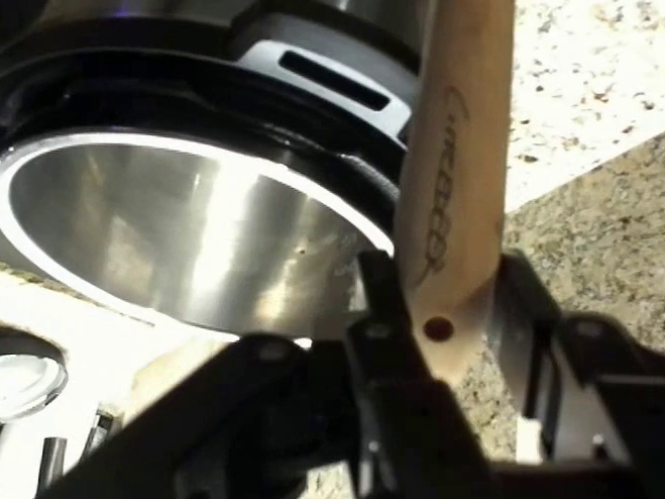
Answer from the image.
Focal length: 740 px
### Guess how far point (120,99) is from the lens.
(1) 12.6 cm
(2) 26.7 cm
2

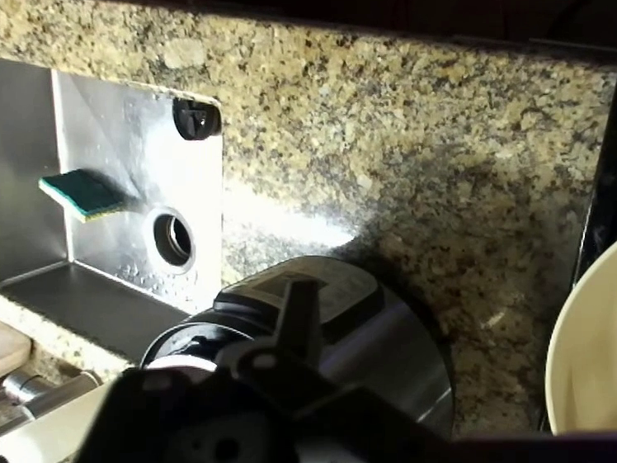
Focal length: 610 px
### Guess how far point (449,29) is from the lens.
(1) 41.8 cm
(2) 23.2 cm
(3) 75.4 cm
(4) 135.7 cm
4

